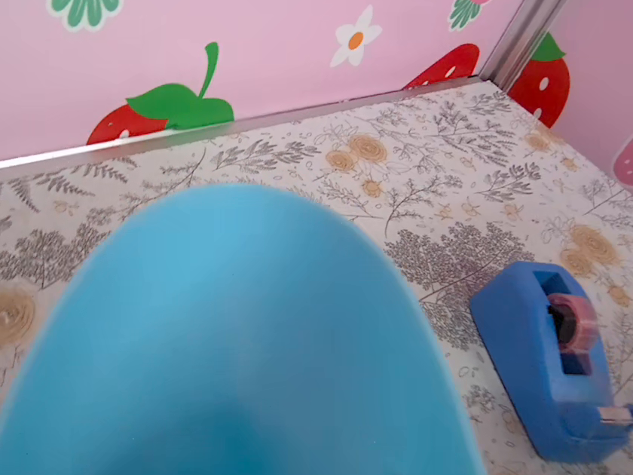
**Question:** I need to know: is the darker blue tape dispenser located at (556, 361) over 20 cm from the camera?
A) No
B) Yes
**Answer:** B

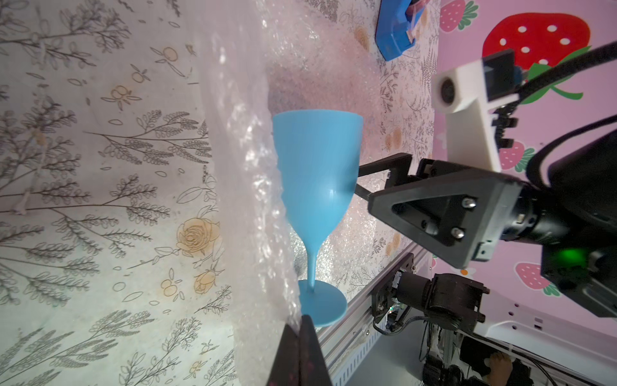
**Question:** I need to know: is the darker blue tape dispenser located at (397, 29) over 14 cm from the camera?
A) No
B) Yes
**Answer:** B

